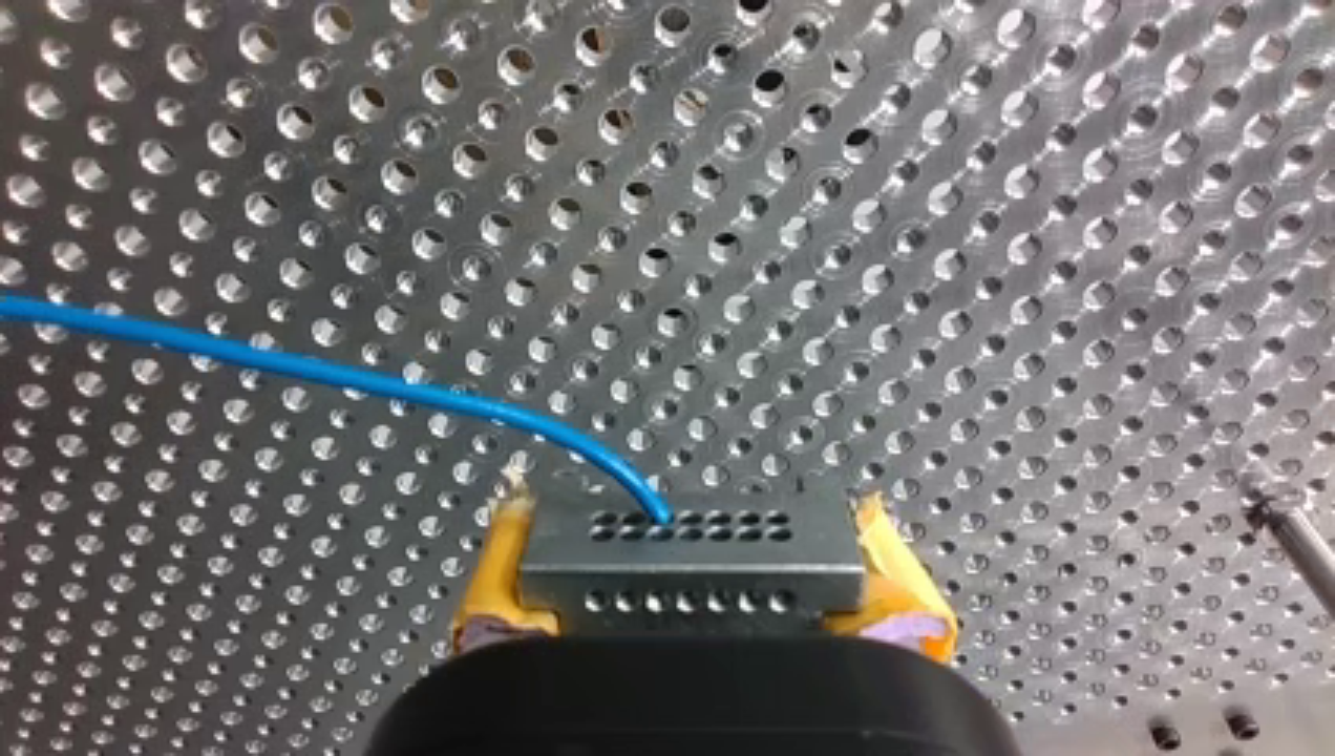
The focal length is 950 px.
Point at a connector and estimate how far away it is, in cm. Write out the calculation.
Position in the image: (694, 546)
Edge pixels: (524, 562), (861, 562)
Span in the image = 861 - 524 = 337 px
Physical span: about 4.0 cm
Distance = focal length * physical span / span in the image = 950 * 4.0 / 337 = 11.3 cm
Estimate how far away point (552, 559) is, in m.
0.114
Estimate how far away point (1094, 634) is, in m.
0.354
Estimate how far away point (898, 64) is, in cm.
23.5
